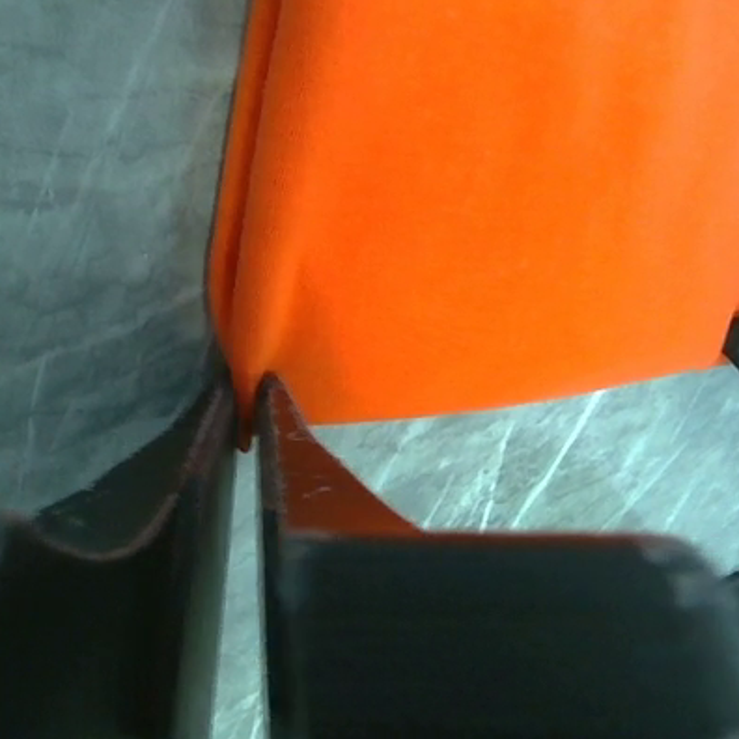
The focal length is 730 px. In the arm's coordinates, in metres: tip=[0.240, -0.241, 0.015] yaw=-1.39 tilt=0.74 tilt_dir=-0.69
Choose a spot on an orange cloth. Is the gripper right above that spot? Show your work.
Orange cloth: at (549, 88)
Spot straight below the gripper: (246, 390)
Error right in the picture ≈ 0.073 m
Error up in the picture ≈ 0.055 m
Picture right, in the arm's axes = (cos(yaw), sin(yaw)) = (cos(-1.39), sin(-1.39)) = (0.180, -0.984)
Picture up, in the arm's axes = (-sin(yaw), cos(yaw)) = (0.984, 0.180)
Move = error right × picture right + error up × picture up = 0.073 × (0.180, -0.984) + 0.055 × (0.984, 0.180) = (0.067, -0.062) m
Target = tip + move = (0.240, -0.241) + (0.067, -0.062) = (0.307, -0.303) m
Distance to move = √(0.067² + (-0.062)²) = 0.091 m
Lined up (within 0.02 m)? 0.091 ≥ 0.02, so no
